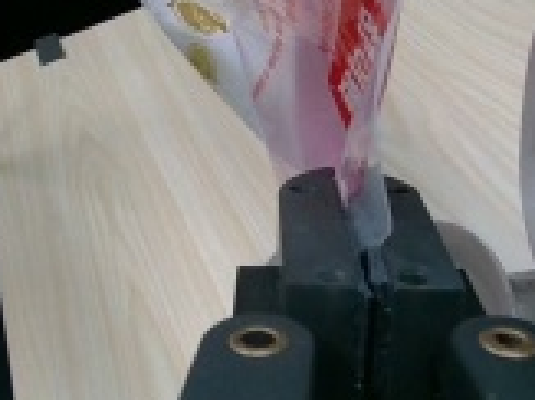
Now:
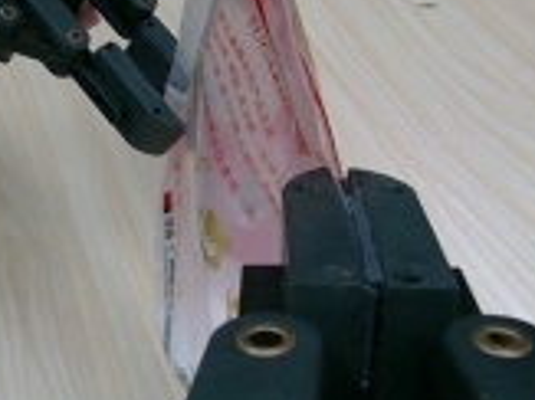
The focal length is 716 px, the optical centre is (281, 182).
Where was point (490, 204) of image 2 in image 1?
[500, 86]
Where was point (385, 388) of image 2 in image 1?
on the gripper
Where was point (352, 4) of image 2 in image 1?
out of view
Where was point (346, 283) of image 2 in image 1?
on the gripper
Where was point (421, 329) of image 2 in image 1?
on the gripper
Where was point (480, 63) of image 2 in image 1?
out of view
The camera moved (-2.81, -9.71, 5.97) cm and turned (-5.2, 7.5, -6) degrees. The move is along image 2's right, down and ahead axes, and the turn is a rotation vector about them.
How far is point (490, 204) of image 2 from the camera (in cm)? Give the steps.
Match in image 1: (500, 86)
Lens distortion: small
Without the rotation = (500, 86) rotated by (5.2, -7.5, 6) degrees = (415, 41)
Shift in y = 41 - 204 = -163 px
Pixels from centre = 41 - 182 = -141 px
Depth = (focal length * move down - pixels from centre * move ahead) / shift = (716 * (-9.71) - (-141) * 5.97) / (-163) = (-6952.36 - (-841.77)) / (-163) = -6110.59 / (-163) = 37.5 cm
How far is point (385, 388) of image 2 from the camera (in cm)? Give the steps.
Match in image 1: it moves with the camera, so can't triangulate
Estimated depth: about 8.3 cm
